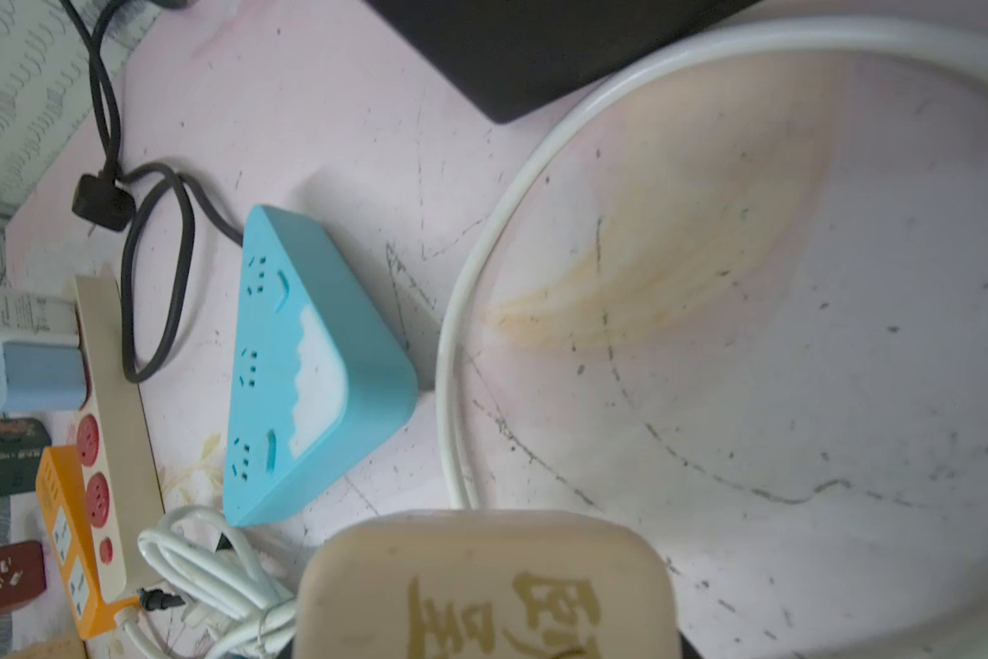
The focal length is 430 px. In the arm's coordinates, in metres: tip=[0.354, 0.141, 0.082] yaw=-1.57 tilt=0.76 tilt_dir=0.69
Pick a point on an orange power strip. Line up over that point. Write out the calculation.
Orange power strip: pixel (58, 480)
Spot straight below the gripper: (581, 540)
Offset right in the picture ~ -0.439 m
Offset up in the picture ~ -0.011 m, ignoring height (the point only appears above the landing spot because of the viewpoint)
Picture right, in the arm's axes = (cos(yaw), sin(yaw)) = (cos(-1.57), sin(-1.57)) = (0.001, -1.000)
Picture up, in the arm's axes = (-sin(yaw), cos(yaw)) = (1.000, 0.001)
Move = offset right * picture right + offset up * picture up = -0.439 * (0.001, -1.000) + (-0.011) * (1.000, 0.001) = (-0.011, 0.439) m
New position = tip + move = (0.354, 0.141) + (-0.011, 0.439) = (0.343, 0.580) m
Distance to move = sqrt((-0.011)**2 + 0.439**2) = 0.439 m
Lined up before the move (within 0.02 m)? 0.439 >= 0.02, so no
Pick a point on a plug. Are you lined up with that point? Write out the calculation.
Plug: pixel (104, 203)
Spot straight below the gripper: (581, 540)
Offset right in the picture ~ -0.380 m
Offset up in the picture ~ 0.199 m
Picture right, in the arm's axes = (cos(yaw), sin(yaw)) = (cos(-1.57), sin(-1.57)) = (0.001, -1.000)
Picture up, in the arm's axes = (-sin(yaw), cos(yaw)) = (1.000, 0.001)
Move = offset right * picture right + offset up * picture up = -0.380 * (0.001, -1.000) + 0.199 * (1.000, 0.001) = (0.199, 0.380) m
New position = tip + move = (0.354, 0.141) + (0.199, 0.380) = (0.553, 0.521) m
Distance to move = sqrt(0.199**2 + 0.380**2) = 0.429 m
Lined up (within 0.02 m)? 0.429 >= 0.02, so no
